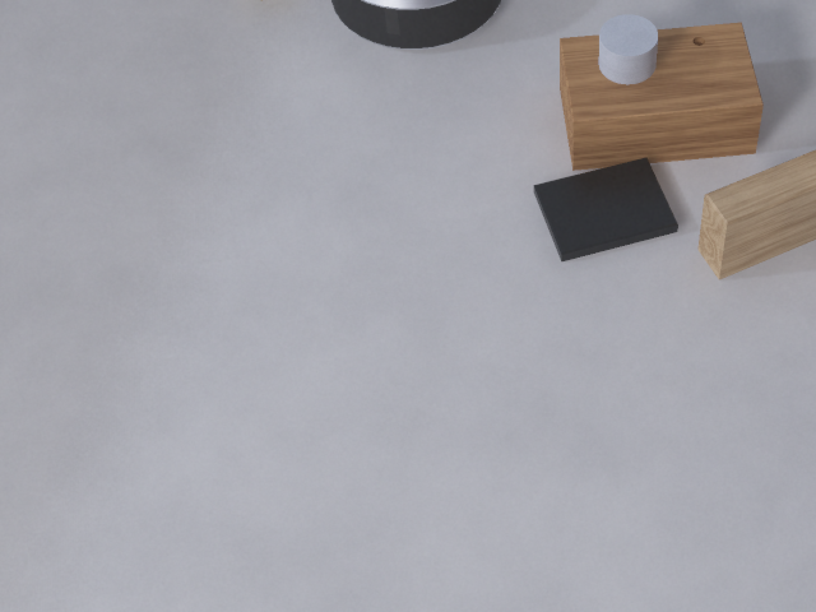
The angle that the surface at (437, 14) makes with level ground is 90 degrees.
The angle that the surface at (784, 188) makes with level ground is 0 degrees.
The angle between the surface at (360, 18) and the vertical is 0 degrees.
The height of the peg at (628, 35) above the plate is 1.7 cm.
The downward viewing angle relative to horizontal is 54 degrees.
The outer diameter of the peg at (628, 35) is 2.5 cm.
